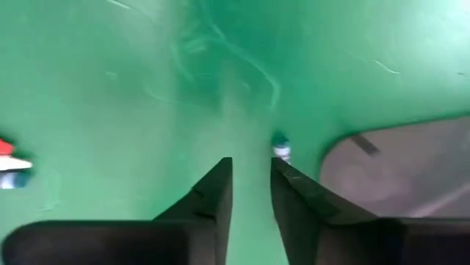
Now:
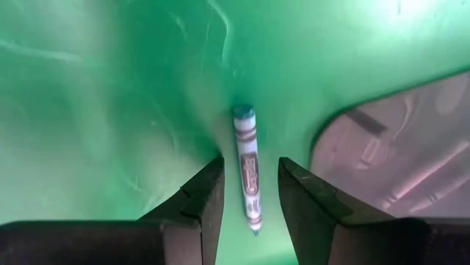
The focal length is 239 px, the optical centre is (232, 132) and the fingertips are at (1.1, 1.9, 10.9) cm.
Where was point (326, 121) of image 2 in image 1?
[334, 141]
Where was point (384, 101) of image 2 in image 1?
[384, 131]
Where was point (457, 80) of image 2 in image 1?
[452, 122]
